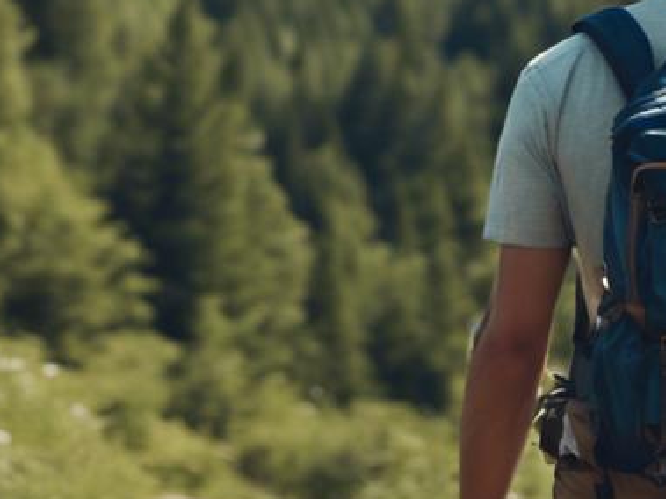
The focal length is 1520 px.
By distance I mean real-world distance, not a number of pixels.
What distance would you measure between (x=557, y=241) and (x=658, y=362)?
0.35 m

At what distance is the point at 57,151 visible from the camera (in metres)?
45.6

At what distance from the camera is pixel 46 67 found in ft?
172

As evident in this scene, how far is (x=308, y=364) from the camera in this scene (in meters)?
46.4

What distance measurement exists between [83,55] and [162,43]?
14678mm

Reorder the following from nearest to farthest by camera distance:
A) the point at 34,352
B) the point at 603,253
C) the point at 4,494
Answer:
the point at 603,253
the point at 4,494
the point at 34,352

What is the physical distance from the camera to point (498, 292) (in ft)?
9.66

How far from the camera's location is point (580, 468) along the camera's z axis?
298 centimetres

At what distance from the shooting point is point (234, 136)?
42.5m

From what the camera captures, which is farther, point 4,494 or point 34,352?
point 34,352

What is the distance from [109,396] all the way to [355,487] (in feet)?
9.93

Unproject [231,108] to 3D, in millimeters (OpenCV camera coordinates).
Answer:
(-2817, -3950, 42610)

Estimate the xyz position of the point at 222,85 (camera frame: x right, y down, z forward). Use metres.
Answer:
(-3.45, -5.16, 47.98)

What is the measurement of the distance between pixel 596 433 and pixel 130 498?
750 centimetres

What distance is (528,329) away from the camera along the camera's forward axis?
2.91 m

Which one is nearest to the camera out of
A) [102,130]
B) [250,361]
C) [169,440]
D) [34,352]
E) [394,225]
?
[34,352]

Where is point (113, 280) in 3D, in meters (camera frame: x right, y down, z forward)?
(-4.66, 0.65, 33.01)

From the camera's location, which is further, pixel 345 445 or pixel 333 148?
pixel 333 148

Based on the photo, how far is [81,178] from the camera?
1685 inches

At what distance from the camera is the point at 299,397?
124 feet

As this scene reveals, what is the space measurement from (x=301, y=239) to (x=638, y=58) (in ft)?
175

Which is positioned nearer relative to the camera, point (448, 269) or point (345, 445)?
point (345, 445)

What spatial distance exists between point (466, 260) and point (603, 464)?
5670 centimetres
